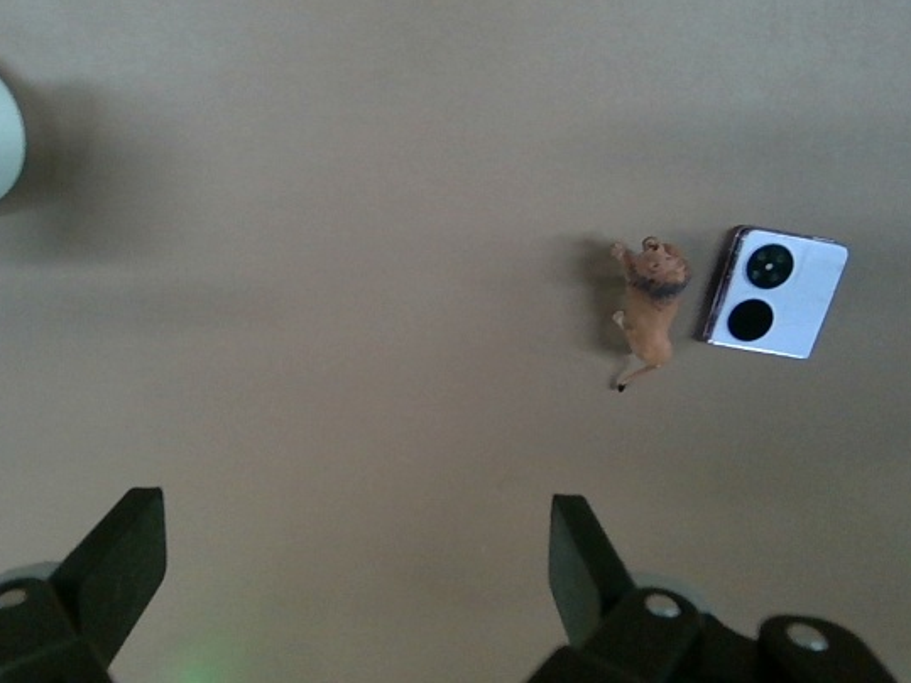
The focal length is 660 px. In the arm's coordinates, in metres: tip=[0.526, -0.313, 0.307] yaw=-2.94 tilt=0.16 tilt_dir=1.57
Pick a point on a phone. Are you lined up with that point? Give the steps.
Phone: at (773, 293)
Where the gripper would land: (398, 266)
Gap right in the picture ≈ 0.257 m
Gap up in the picture ≈ -0.018 m
Picture right, in the arm's axes = (cos(yaw), sin(yaw)) = (cos(-2.94), sin(-2.94)) = (-0.980, -0.200)
Picture up, in the arm's axes = (-sin(yaw), cos(yaw)) = (0.200, -0.980)
Move = gap right × picture right + gap up × picture up = 0.257 × (-0.980, -0.200) + (-0.018) × (0.200, -0.980) = (-0.255, -0.034) m
New position = tip + move = (0.526, -0.313) + (-0.255, -0.034) = (0.271, -0.347) m
Length of the move = √((-0.255)² + (-0.034)²) = 0.257 m
Lined up (within 0.02 m)? 0.257 ≥ 0.02, so no
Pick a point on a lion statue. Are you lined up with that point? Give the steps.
Lion statue: at (651, 308)
Where the gripper would land: (398, 266)
Gap right in the picture ≈ 0.160 m
Gap up in the picture ≈ -0.016 m
Picture right, in the arm's axes = (cos(yaw), sin(yaw)) = (cos(-2.94), sin(-2.94)) = (-0.980, -0.200)
Picture up, in the arm's axes = (-sin(yaw), cos(yaw)) = (0.200, -0.980)
Move = gap right × picture right + gap up × picture up = 0.160 × (-0.980, -0.200) + (-0.016) × (0.200, -0.980) = (-0.160, -0.016) m
New position = tip + move = (0.526, -0.313) + (-0.160, -0.016) = (0.366, -0.329) m
Length of the move = √((-0.160)² + (-0.016)²) = 0.161 m
Lined up (within 0.02 m)? 0.161 ≥ 0.02, so no
